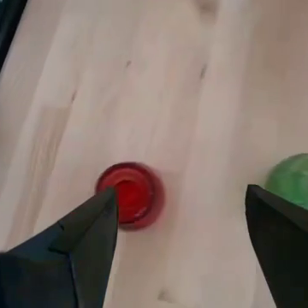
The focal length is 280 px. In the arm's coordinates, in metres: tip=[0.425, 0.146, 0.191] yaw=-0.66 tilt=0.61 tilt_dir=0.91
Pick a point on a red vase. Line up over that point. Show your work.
Red vase: pixel (128, 196)
Going straight down, the gripper lands at: (164, 217)
Error right in the image ≈ -0.029 m
Error up in the image ≈ 0.013 m
Image right, in the arm's axes = (cos(yaw), sin(yaw)) = (cos(-0.66), sin(-0.66)) = (0.790, -0.613)
Image up, in the arm's axes = (-sin(yaw), cos(yaw)) = (0.613, 0.790)
Move = error right × image right + error up × image up = -0.029 × (0.790, -0.613) + 0.013 × (0.613, 0.790) = (-0.015, 0.028) m
Goal = tip + move = (0.425, 0.146) + (-0.015, 0.028) = (0.410, 0.174) m
Length of the move = √((-0.015)² + 0.028²) = 0.032 m
Lined up before the move (within 0.02 m)? 0.032 ≥ 0.02, so no
